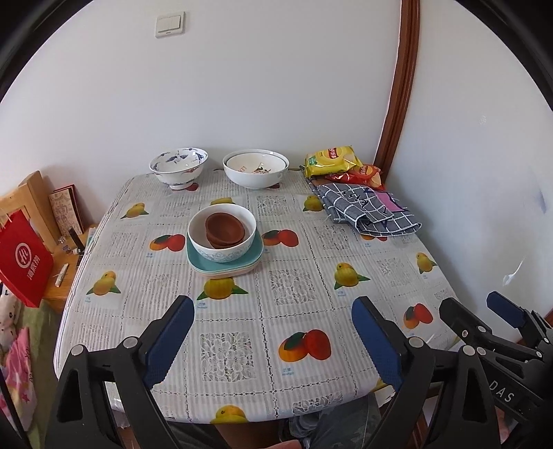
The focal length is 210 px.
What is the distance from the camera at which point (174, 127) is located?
566 millimetres

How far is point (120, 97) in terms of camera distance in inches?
16.99

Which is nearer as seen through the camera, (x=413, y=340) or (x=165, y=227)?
(x=413, y=340)

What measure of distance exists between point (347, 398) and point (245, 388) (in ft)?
0.504

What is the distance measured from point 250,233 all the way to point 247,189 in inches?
9.84

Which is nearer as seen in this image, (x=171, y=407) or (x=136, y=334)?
(x=171, y=407)

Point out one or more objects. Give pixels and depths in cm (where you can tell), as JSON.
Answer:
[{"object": "fruit-print tablecloth", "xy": [293, 286], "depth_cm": 37.5}, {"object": "blue-patterned footed bowl", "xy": [178, 167]}, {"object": "red bag", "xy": [24, 262]}, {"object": "teal plate", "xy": [204, 259], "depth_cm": 35.6}, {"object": "folded checked cloth", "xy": [369, 210]}, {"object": "large white bowl", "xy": [255, 172]}]

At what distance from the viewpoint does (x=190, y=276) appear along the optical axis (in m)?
0.370

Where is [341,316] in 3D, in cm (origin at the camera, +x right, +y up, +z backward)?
(11.9, -13.1, -33.8)

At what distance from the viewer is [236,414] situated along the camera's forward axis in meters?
0.211

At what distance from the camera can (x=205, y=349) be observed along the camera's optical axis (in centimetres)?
27.7

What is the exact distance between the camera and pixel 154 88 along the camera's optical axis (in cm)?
45.8

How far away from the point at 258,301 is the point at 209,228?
149 millimetres

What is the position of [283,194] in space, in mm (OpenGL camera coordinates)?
(28, 129, -585)

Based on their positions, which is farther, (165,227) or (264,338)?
(165,227)

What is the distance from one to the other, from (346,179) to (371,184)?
0.275 feet

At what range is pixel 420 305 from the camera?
14.12 inches

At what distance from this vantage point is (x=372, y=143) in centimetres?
73.6
